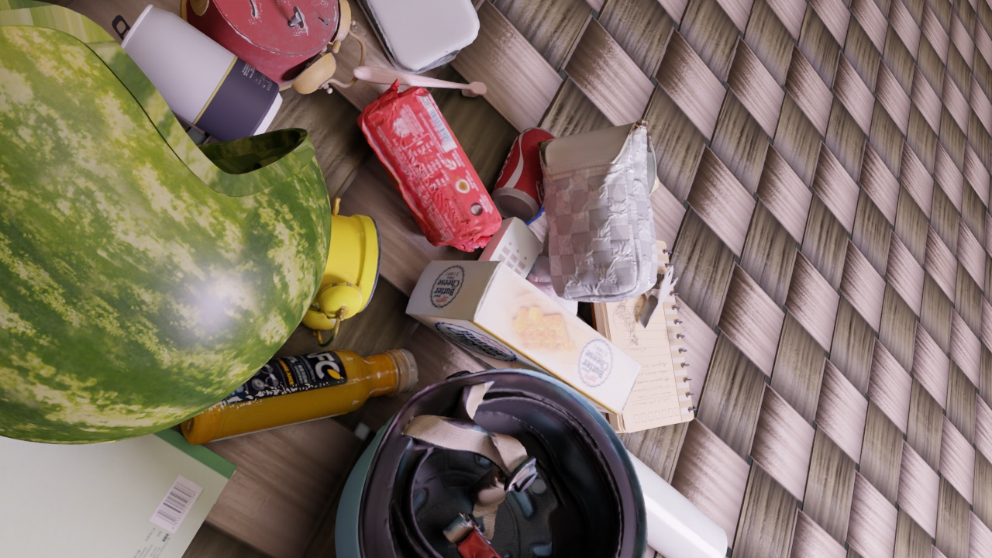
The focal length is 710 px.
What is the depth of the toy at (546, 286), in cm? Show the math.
Endpoints: (532, 266), (578, 302)
Real span ~ 6.3 cm
Apparent span = sqrt((578 - 532)**2 + (302 - 266)**2) = 58 px
Distance from the camera = focal length * real span / apparent span = 710 * 6.3 / 58 = 77.1 cm
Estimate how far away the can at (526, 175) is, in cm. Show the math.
Endpoints: (531, 128), (513, 217)
Real span ~ 9.7 cm
Apparent span = sqrt((531 - 513)**2 + (217 - 128)**2) = 91 px
Distance from the camera = focal length * real span / apparent span = 710 * 9.7 / 91 = 75.7 cm
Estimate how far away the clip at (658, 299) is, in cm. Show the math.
Endpoints: (674, 271), (638, 319)
Real span ~ 6.9 cm
Apparent span = sqrt((674 - 638)**2 + (319 - 271)**2) = 60 px
Distance from the camera = focal length * real span / apparent span = 710 * 6.9 / 60 = 81.7 cm
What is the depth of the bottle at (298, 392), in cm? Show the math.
Endpoints: (180, 423), (417, 374)
Real span ~ 19.2 cm
Apparent span = sqrt((417 - 180)**2 + (423 - 374)**2) = 242 px
Distance from the camera = focal length * real span / apparent span = 710 * 19.2 / 242 = 56.3 cm
